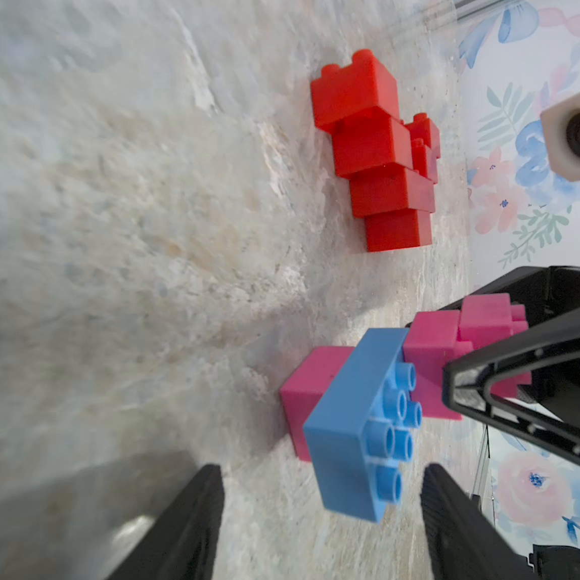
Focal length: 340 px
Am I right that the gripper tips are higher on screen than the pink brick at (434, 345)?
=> no
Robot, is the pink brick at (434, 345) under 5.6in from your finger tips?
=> yes
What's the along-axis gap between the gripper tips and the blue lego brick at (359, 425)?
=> 7mm
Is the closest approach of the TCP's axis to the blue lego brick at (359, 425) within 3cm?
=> yes
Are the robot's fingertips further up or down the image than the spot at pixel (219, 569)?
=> up
